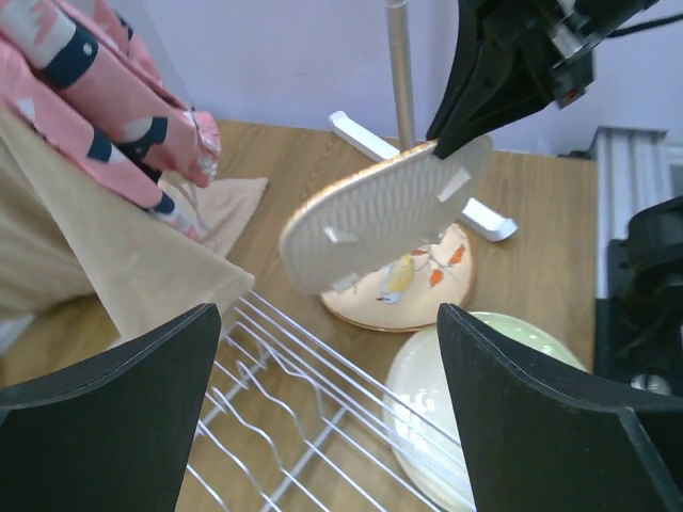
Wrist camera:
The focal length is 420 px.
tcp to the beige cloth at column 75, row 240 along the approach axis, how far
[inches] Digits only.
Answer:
3.5
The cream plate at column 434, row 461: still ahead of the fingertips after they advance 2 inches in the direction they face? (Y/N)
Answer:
N.
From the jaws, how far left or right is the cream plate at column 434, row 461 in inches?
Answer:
right 3.6
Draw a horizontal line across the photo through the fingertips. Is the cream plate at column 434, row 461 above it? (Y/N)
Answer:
N.
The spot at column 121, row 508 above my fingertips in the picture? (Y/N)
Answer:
N.
